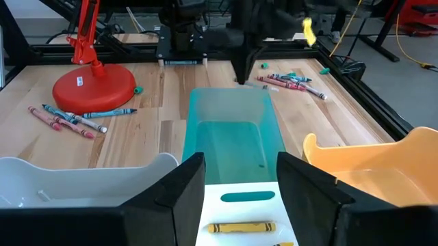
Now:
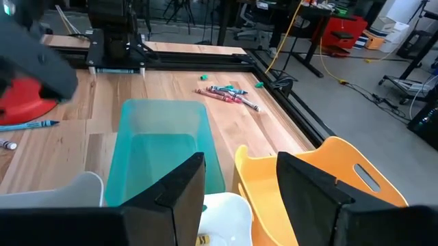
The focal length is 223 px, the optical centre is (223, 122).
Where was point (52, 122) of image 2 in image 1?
[131, 110]
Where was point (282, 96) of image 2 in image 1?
[352, 82]
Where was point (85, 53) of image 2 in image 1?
[155, 47]
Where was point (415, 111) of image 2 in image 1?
out of view
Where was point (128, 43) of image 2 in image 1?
[192, 35]
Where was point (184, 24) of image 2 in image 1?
hidden
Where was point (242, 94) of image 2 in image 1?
[306, 82]
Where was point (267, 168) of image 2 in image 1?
[340, 159]
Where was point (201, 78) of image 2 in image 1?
[262, 66]
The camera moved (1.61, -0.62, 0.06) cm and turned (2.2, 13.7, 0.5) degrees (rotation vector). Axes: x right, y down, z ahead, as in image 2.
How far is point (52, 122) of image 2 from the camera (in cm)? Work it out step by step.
Match in image 1: (131, 110)
Lens distortion: small
With the camera's turn undone = (131, 110) rotated by (-2.2, -13.7, -0.5) degrees = (60, 119)
Shift in x = 60 - 52 = 8 px, too small to triangulate
Estimated depth ≈ 35.5 cm
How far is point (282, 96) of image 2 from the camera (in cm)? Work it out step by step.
Match in image 1: (352, 82)
Lens distortion: small
With the camera's turn undone = (352, 82) rotated by (-2.2, -13.7, -0.5) degrees = (288, 93)
Shift in x = 288 - 282 = 6 px, too small to triangulate
Estimated depth ≈ 56.2 cm
